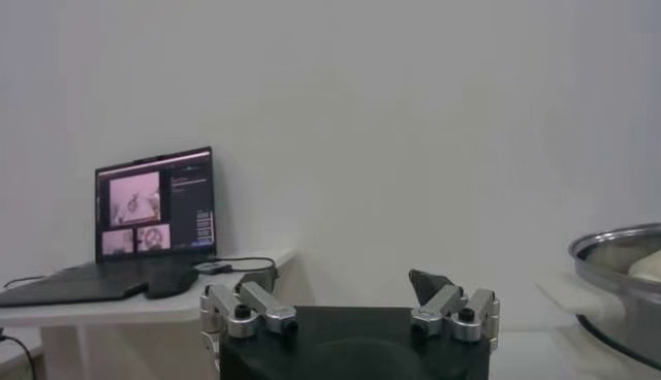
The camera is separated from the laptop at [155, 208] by 807 mm.
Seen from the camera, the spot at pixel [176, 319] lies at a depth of 440 mm.
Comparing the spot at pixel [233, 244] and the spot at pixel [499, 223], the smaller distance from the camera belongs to the spot at pixel [499, 223].
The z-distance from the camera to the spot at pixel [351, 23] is 726 mm.
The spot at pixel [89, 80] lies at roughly 915 mm from the camera.
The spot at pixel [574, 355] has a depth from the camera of 341 mm.
